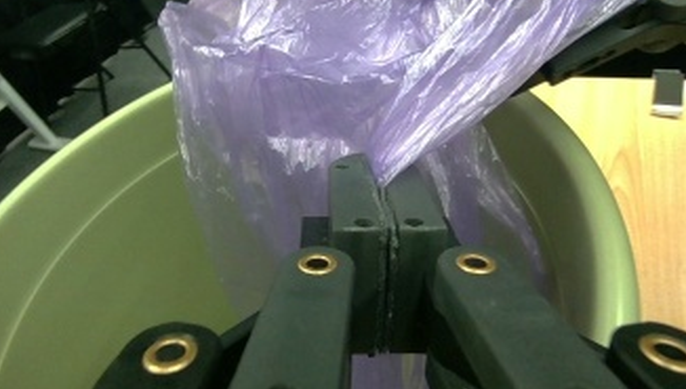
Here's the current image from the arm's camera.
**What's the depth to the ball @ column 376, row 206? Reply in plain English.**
I don't see the ball anywhere in the frame.

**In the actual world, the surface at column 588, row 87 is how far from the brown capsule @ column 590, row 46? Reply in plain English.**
There isn't a brown capsule in this view.

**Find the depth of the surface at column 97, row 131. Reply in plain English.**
Roughly 7.8 in from the viewpoint.

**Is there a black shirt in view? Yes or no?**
No

